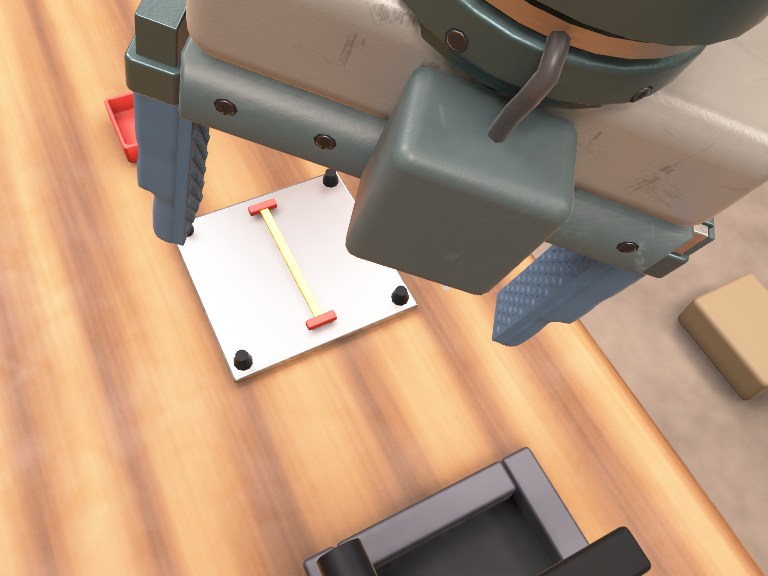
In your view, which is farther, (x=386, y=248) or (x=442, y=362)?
(x=442, y=362)

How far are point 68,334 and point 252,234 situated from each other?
0.438 ft

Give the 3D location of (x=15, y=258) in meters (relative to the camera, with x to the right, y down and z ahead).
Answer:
(-0.247, -0.020, 0.449)

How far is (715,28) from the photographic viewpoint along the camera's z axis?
90 millimetres

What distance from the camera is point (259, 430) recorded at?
40.0 cm

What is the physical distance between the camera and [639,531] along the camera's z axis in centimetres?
38.5

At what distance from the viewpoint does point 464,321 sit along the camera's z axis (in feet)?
1.474

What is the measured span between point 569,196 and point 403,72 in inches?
1.39

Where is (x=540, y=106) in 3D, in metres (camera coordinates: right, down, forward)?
(0.027, -0.032, 0.117)

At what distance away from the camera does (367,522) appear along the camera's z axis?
377 millimetres

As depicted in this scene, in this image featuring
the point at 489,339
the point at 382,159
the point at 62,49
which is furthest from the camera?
the point at 62,49

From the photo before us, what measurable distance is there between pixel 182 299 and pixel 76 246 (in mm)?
86

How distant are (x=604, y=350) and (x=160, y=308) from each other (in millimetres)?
1159

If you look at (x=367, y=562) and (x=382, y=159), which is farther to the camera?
(x=367, y=562)

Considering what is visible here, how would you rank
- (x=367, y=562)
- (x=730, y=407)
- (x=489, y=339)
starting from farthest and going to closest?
(x=730, y=407) → (x=489, y=339) → (x=367, y=562)

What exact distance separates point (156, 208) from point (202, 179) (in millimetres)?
18

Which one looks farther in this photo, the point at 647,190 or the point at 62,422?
the point at 62,422

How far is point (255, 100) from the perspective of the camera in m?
0.130

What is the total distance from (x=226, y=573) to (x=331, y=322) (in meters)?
0.159

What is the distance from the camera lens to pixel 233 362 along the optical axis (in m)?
0.412

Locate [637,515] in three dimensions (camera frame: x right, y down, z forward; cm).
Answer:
(14.7, 13.2, 39.0)

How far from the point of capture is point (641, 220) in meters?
0.141

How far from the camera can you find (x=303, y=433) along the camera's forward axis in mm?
401
